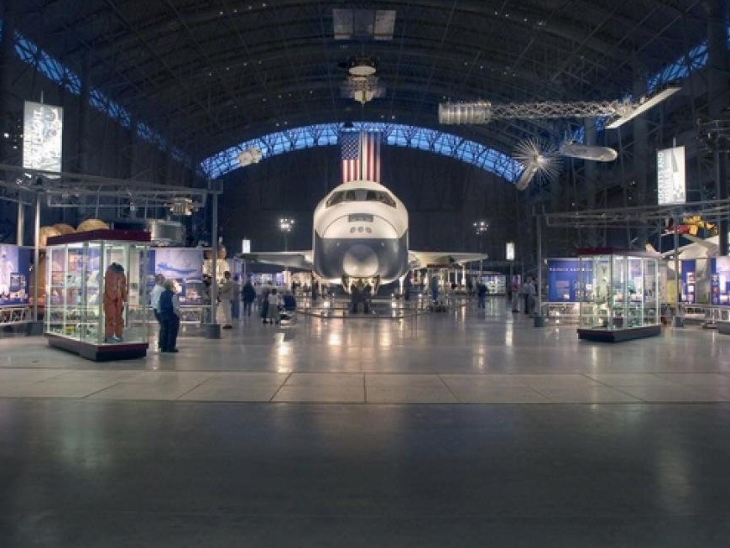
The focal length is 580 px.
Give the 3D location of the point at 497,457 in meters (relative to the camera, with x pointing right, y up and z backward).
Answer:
(1.17, -1.63, -5.16)

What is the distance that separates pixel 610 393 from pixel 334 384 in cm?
394

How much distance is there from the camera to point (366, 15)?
29748 mm

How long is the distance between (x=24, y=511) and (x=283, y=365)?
22.3ft

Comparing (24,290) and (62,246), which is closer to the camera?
(62,246)

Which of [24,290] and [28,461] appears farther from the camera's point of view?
[24,290]

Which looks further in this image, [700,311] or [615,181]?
[615,181]

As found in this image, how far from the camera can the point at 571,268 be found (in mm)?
23046

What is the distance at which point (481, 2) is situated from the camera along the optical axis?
3199 centimetres

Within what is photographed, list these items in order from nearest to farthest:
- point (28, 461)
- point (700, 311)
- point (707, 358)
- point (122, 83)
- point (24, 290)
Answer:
point (28, 461) < point (707, 358) < point (24, 290) < point (700, 311) < point (122, 83)

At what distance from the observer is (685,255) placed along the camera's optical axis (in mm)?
25736

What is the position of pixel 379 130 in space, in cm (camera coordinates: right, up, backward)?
(150, 1473, -5899)

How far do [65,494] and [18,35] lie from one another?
92.1ft

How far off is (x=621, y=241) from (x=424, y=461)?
4574 centimetres

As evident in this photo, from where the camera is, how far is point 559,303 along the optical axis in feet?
75.2

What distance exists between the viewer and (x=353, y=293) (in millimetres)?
25187

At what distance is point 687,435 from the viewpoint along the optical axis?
5.94 m

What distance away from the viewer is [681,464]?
196 inches

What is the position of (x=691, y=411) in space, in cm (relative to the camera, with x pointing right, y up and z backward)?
(395, -166, -703)

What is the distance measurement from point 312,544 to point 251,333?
46.0 feet

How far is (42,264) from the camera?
17.6 metres

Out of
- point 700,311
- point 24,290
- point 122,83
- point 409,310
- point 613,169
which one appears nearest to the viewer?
point 24,290

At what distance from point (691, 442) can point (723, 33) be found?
27383mm
